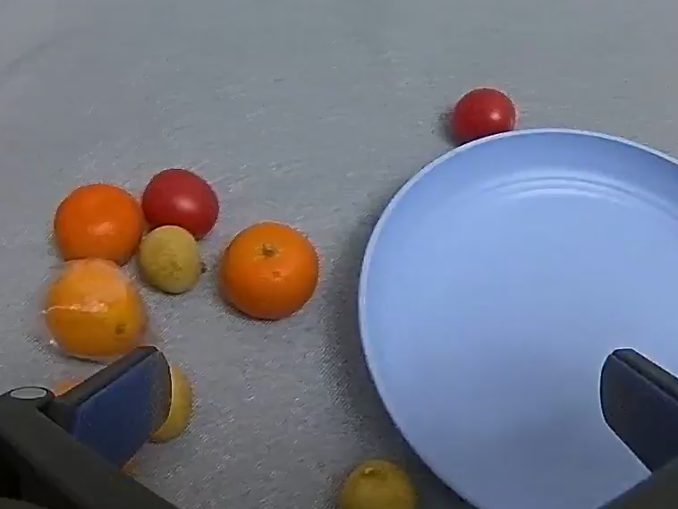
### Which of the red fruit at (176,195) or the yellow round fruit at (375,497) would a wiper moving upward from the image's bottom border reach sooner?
the yellow round fruit

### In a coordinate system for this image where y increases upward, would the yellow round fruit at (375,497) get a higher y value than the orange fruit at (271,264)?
no

